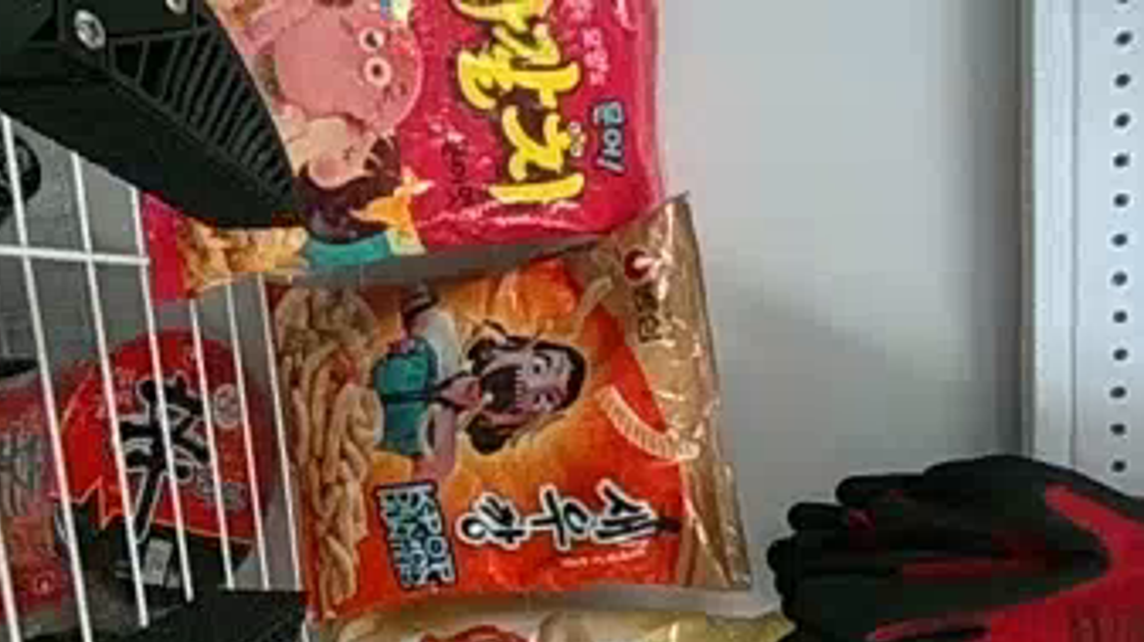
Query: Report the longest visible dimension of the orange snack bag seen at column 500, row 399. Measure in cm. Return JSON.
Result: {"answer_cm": 20.5}
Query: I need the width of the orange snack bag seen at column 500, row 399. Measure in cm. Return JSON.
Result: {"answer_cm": 14.4}
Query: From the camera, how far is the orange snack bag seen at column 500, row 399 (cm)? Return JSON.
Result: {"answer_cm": 32.5}
